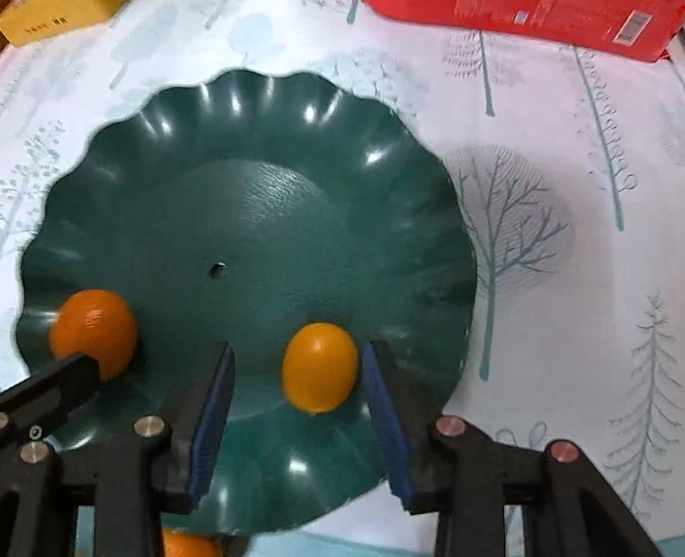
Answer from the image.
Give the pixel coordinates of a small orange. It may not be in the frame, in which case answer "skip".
(319,367)
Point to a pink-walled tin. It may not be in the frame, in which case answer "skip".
skip
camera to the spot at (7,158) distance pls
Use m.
Approximately 0.233m.
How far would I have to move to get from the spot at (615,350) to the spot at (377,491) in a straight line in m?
Approximately 0.141m.
